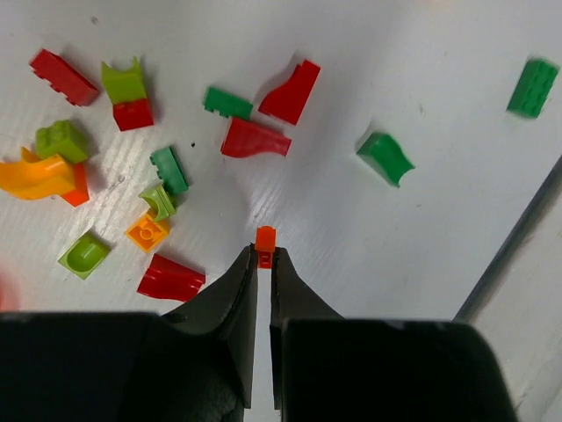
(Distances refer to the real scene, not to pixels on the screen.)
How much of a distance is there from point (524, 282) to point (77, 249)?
0.291 meters

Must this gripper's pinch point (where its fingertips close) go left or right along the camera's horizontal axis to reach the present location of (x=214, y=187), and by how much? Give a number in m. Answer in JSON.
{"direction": "left", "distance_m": 0.030}

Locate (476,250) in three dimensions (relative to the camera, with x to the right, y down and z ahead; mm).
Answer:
(136, 26, 237)

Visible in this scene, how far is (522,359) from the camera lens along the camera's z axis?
265mm

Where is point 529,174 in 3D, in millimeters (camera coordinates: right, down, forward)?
(169, -26, 231)

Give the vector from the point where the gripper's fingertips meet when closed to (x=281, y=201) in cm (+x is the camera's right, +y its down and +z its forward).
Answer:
(0.7, -2.4, 5.0)

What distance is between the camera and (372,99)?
0.643ft

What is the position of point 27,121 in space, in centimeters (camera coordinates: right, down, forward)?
(-12.1, -4.4, 16.3)

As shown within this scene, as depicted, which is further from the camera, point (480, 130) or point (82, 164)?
point (480, 130)

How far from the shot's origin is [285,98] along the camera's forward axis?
6.74 inches

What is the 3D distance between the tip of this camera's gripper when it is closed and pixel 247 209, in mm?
52

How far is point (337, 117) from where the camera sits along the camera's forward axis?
0.194 meters

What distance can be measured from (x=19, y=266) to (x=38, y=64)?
102 mm

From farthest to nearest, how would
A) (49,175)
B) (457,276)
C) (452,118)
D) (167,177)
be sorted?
1. (457,276)
2. (452,118)
3. (167,177)
4. (49,175)

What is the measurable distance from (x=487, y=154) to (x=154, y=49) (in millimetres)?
208

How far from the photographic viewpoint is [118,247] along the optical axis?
0.610 feet

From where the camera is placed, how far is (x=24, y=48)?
0.156 m

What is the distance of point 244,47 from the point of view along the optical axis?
0.175 m

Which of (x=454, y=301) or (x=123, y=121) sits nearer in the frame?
(x=123, y=121)

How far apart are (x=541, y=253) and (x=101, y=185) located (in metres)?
0.290

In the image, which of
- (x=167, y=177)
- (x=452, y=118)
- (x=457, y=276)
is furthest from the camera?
(x=457, y=276)

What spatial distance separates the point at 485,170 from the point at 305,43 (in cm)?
14.2

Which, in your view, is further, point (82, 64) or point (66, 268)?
point (66, 268)

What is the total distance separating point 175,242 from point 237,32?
0.379ft

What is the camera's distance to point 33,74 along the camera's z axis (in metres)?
0.159

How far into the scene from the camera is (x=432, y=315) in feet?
0.794

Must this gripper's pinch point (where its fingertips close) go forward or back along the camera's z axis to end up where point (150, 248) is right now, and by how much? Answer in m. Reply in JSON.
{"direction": "forward", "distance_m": 0.029}
